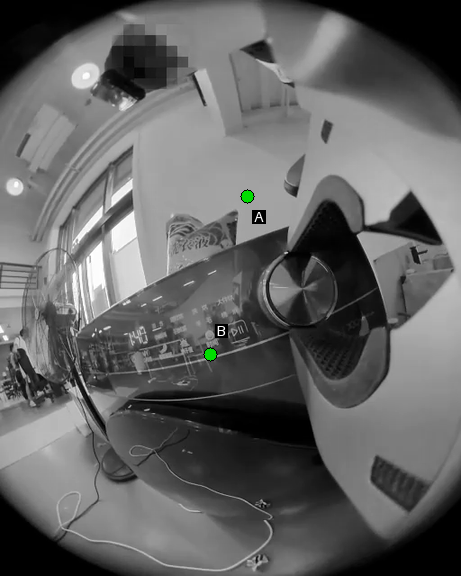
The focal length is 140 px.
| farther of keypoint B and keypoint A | keypoint A |
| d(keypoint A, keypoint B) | 1.133 m |
